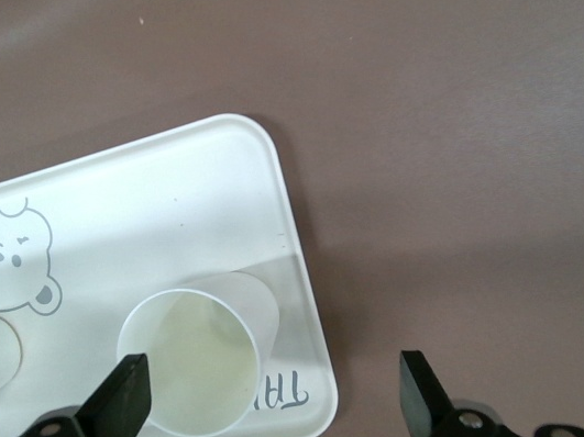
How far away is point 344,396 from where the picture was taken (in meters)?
0.29

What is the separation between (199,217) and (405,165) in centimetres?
14.0

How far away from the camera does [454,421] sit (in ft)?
0.34

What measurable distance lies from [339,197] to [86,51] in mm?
208

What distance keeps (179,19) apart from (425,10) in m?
0.16

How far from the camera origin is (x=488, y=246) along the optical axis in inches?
10.15

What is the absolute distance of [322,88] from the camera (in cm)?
27.0

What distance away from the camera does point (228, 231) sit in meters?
0.29

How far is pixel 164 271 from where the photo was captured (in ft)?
0.99

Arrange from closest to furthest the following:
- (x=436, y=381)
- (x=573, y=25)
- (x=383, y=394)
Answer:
(x=436, y=381) → (x=573, y=25) → (x=383, y=394)

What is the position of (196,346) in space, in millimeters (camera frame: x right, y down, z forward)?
(-65, 87, 292)

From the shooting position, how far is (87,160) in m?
0.30

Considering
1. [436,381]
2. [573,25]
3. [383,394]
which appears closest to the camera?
[436,381]

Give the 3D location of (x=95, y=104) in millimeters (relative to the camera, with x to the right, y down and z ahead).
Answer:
(-141, -81, 304)

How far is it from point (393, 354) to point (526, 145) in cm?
15.4

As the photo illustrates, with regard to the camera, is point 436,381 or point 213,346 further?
point 213,346

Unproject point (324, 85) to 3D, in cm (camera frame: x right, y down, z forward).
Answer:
(2.1, -8.6, 26.9)

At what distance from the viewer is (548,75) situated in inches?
9.52

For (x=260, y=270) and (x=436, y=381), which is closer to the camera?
(x=436, y=381)

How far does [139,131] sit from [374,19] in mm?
175

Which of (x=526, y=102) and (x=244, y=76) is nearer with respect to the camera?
(x=526, y=102)

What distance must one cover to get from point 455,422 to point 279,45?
23.9cm

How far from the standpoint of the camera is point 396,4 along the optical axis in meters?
0.26
